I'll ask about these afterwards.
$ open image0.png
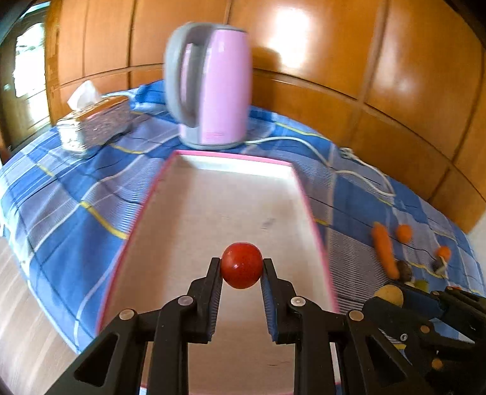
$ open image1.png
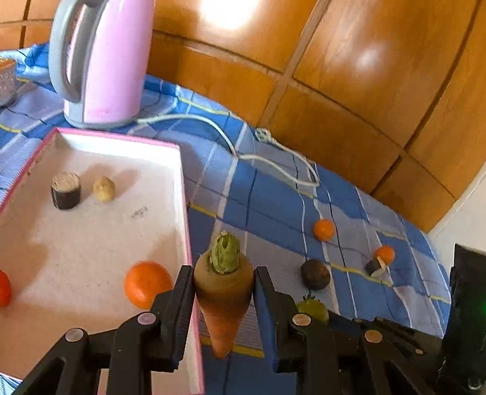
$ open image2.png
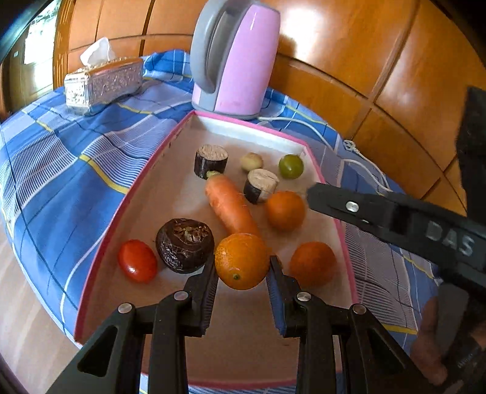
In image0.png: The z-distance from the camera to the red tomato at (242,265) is 3.9 inches.
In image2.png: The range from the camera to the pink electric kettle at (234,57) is 9.4 inches.
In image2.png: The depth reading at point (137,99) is 12.7 inches.
